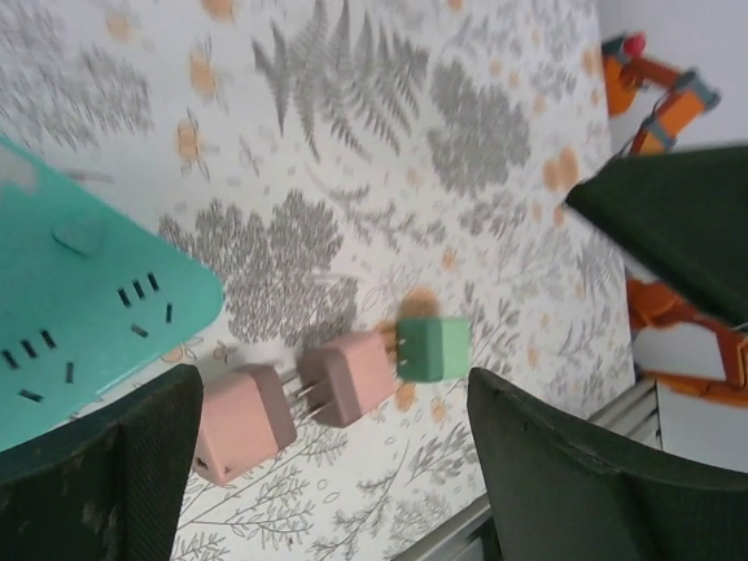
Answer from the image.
The arm nudges the green plug at (434, 347) directly toward the teal socket strip at (35, 324). In which image direction does the green plug at (434, 347) move, right or left? left
In a horizontally flipped print of this photo, which half, left or right, should you tell a friend to check for the teal socket strip at (35, 324)? right
Should a stitched panorama frame go on the left or right edge to reveal more space on the side of the gripper opposite the green plug at (434, 347)? left
